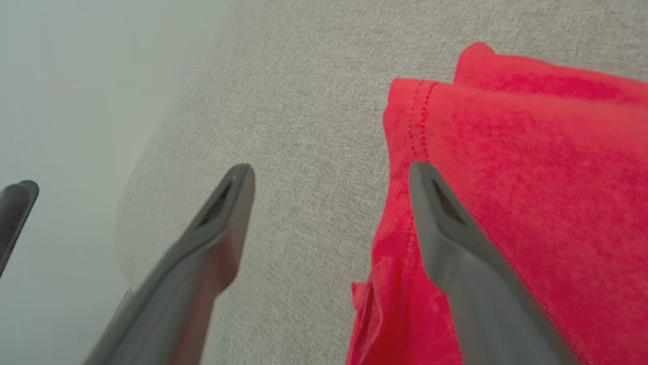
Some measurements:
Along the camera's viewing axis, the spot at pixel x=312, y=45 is 0.303 meters out.
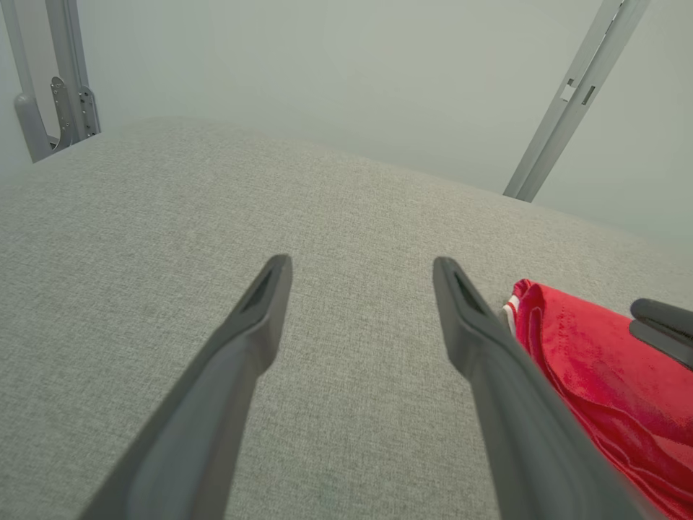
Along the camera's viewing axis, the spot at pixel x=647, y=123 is 0.652 meters out.
